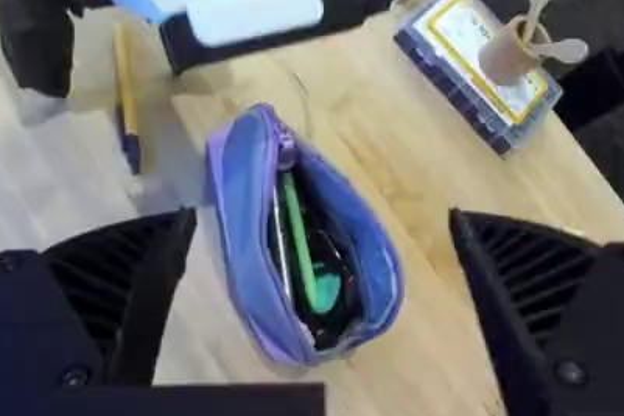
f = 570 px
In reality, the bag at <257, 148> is 12.0 cm wide.
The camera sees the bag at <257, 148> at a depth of 43.3 cm.
